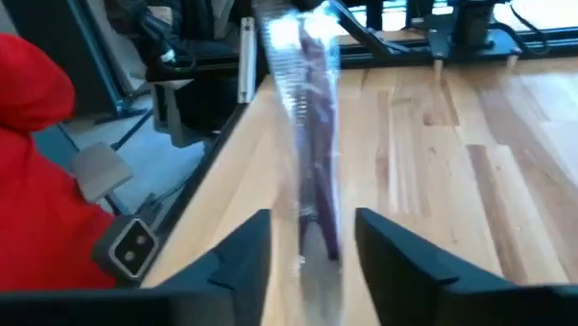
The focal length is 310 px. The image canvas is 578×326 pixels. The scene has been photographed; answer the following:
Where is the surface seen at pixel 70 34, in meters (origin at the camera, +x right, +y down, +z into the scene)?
(-1.550, -0.912, 2.185)

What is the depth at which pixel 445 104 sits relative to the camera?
437 millimetres

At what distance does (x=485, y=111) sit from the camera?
16.16 inches

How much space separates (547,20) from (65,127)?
3.021m

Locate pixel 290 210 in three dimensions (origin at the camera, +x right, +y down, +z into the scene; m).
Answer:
(0.002, 0.051, 0.336)

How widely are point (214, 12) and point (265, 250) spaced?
114.7 cm

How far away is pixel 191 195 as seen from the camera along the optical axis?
37.9 centimetres

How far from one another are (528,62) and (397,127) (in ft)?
0.875

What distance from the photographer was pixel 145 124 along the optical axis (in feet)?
7.605

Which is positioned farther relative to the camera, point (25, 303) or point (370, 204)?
point (370, 204)

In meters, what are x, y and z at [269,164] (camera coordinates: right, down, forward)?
(-0.025, 0.003, 0.400)

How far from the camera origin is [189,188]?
38.9 cm

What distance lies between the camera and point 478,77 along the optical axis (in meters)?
0.477

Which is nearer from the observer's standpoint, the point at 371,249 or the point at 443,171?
the point at 371,249

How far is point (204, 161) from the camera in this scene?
1.411 ft

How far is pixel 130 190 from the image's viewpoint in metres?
1.729

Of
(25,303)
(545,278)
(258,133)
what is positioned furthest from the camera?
(258,133)

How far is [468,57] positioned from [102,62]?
261.2 cm

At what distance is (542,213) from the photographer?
0.282m

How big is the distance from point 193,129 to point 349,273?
99.4 centimetres

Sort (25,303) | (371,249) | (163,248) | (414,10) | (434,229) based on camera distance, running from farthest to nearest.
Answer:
1. (414,10)
2. (163,248)
3. (434,229)
4. (371,249)
5. (25,303)

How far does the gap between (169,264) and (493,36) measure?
59.4 centimetres

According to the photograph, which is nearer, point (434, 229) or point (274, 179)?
point (434, 229)
